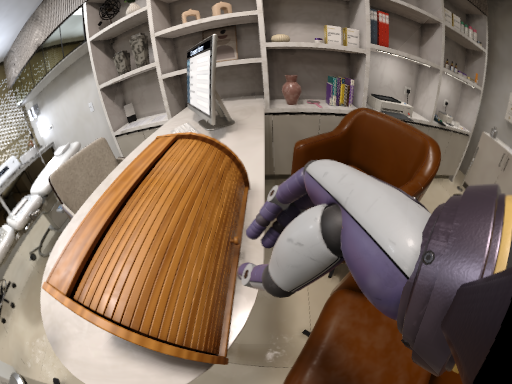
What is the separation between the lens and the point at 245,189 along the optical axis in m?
0.51

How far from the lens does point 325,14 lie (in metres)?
1.03

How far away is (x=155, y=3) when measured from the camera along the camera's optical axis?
82.3 cm

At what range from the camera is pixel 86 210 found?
51.5cm

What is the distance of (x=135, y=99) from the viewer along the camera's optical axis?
1574 mm

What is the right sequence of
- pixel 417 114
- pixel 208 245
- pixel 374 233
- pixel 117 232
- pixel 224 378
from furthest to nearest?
pixel 417 114, pixel 224 378, pixel 208 245, pixel 117 232, pixel 374 233

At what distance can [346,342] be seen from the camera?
40.4cm

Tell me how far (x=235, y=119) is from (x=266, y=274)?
1045mm

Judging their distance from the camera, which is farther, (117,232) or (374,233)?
(117,232)

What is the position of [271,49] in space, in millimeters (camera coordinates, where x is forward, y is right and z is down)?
(1289, 128, -1172)

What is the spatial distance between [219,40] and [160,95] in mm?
780

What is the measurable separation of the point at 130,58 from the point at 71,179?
129.7 cm

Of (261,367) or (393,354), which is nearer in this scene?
(393,354)

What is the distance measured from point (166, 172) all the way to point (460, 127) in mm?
2655

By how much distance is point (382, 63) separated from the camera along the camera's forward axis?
121.3 centimetres

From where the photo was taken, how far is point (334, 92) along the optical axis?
1.29 metres

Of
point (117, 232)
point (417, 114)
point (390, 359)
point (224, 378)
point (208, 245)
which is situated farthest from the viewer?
point (417, 114)

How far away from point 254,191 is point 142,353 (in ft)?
1.51

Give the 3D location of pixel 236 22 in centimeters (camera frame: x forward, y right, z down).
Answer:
(107.7, -15.0, -130.1)

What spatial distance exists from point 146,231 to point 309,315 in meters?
0.98

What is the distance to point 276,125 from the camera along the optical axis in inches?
55.94

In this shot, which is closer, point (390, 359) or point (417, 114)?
point (390, 359)

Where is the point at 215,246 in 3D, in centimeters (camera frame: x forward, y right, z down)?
(29.2, -6.4, 8.6)
